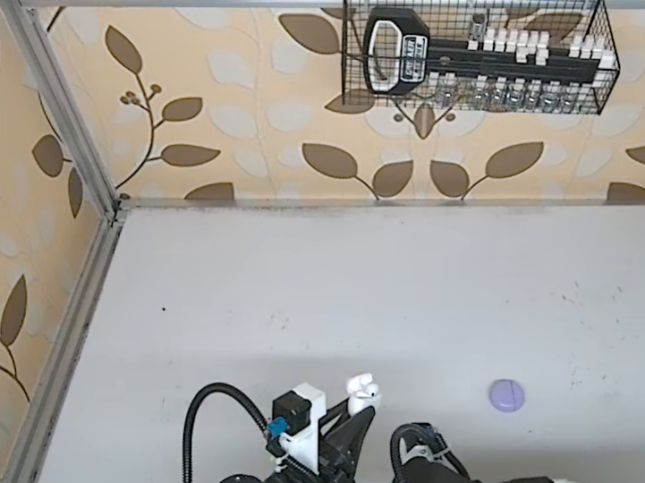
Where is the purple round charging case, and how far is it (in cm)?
(508, 395), 96.4 cm
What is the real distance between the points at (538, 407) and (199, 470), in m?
0.499
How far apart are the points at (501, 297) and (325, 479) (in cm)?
52.4
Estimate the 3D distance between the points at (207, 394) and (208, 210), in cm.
60.8
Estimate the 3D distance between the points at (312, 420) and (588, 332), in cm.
57.2
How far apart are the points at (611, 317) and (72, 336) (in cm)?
88.3
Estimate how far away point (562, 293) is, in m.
1.096
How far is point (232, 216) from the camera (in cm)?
122.2
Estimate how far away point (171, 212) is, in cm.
122.5
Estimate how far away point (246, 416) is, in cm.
63.9
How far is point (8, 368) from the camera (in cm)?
96.9
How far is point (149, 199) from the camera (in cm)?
126.8
